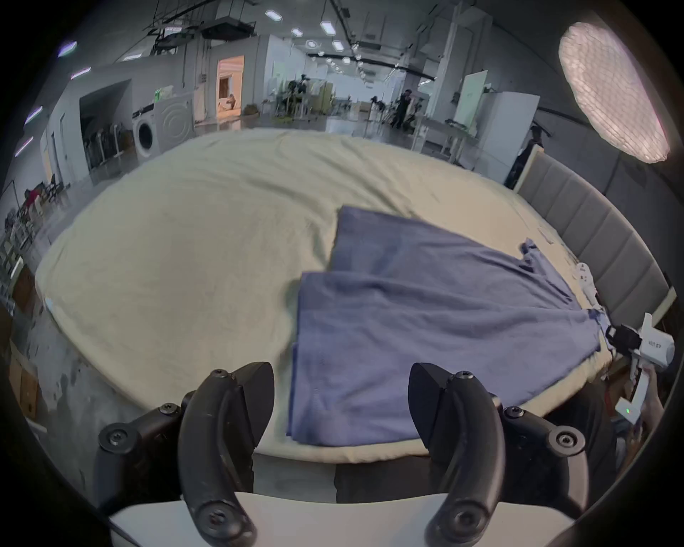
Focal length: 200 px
Input: Along the optical axis, what's the offset from the spot at [257, 347] to the spot at [438, 303]? [cm] Digits only.
Output: 5.4
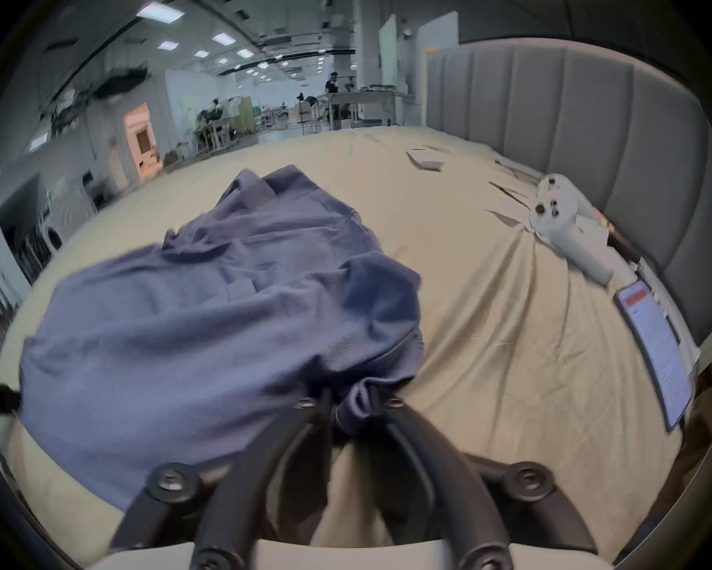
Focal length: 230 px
Input: Along the optical axis, what's the offset from the spot at [507, 417] to the spot at [464, 222]? [cm] Digits only.
Output: 12.6
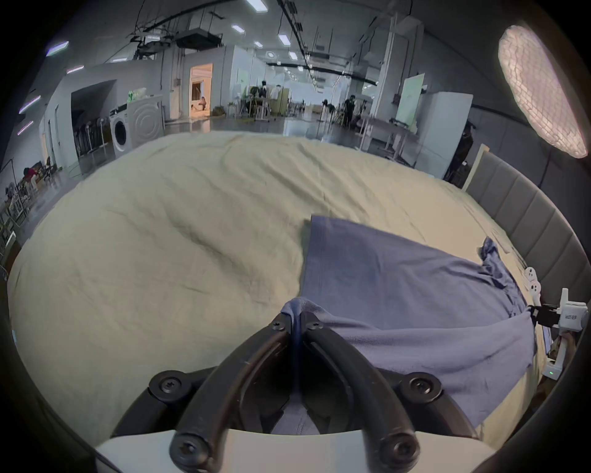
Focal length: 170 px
Input: Along the optical axis, what's the offset from the spot at [259, 229] to the spot at [349, 172]? [cm] Digits only.
Output: 23.3
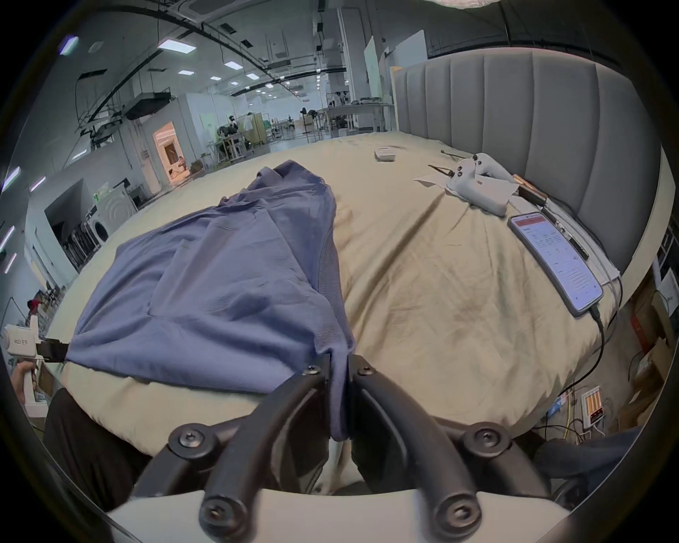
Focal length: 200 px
Input: Along the optical axis, what's the offset from the spot at [191, 370] to the spot at [377, 199]? [cm] Digits only.
Output: 17.4
